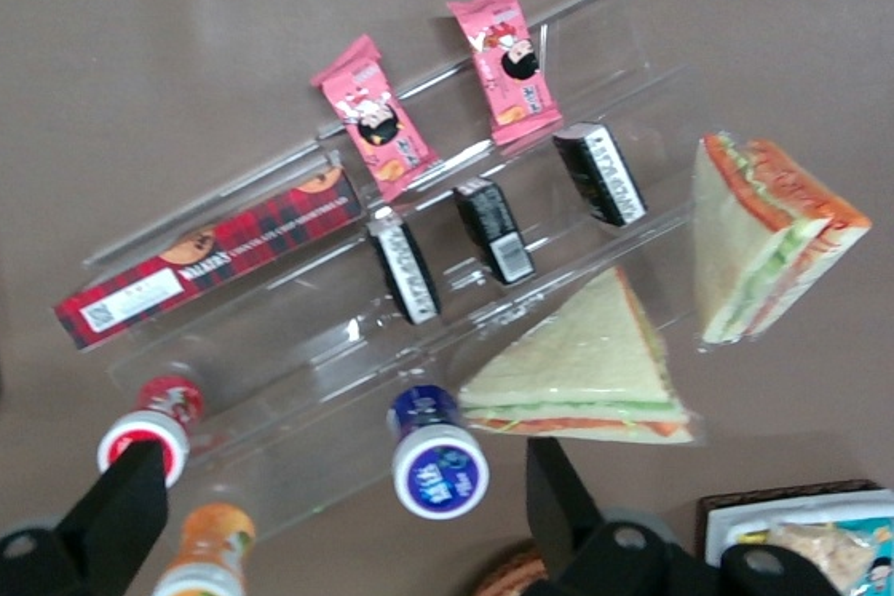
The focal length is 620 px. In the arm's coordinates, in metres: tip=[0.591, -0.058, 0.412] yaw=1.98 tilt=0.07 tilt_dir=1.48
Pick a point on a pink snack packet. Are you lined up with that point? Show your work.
Pink snack packet: at (490, 19)
Where the gripper would land: (352, 217)
Gap right in the picture ≈ 0.115 m
Gap up in the picture ≈ 0.163 m
Picture right, in the arm's axes = (cos(yaw), sin(yaw)) = (cos(1.98), sin(1.98)) = (-0.398, 0.917)
Picture up, in the arm's axes = (-sin(yaw), cos(yaw)) = (-0.917, -0.398)
Move = gap right * picture right + gap up * picture up = 0.115 * (-0.398, 0.917) + 0.163 * (-0.917, -0.398) = (-0.195, 0.041) m
Goal = tip + move = (0.591, -0.058) + (-0.195, 0.041) = (0.396, -0.017) m
Distance to move = sqrt((-0.195)^2 + 0.041^2) = 0.199 m
Lined up (within 0.02 m)? 0.199 >= 0.02, so no
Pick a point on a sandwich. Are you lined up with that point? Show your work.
Sandwich: at (583, 376)
Where the gripper would land: (352, 217)
Gap right in the picture ≈ 0.139 m
Gap up in the picture ≈ -0.073 m
Picture right, in the arm's axes = (cos(yaw), sin(yaw)) = (cos(1.98), sin(1.98)) = (-0.398, 0.917)
Picture up, in the arm's axes = (-sin(yaw), cos(yaw)) = (-0.917, -0.398)
Move = gap right * picture right + gap up * picture up = 0.139 * (-0.398, 0.917) + (-0.073) * (-0.917, -0.398) = (0.012, 0.157) m
Goal = tip + move = (0.591, -0.058) + (0.012, 0.157) = (0.603, 0.099) m
Distance to move = sqrt(0.012^2 + 0.157^2) = 0.157 m
Lined up (within 0.02 m)? 0.157 >= 0.02, so no
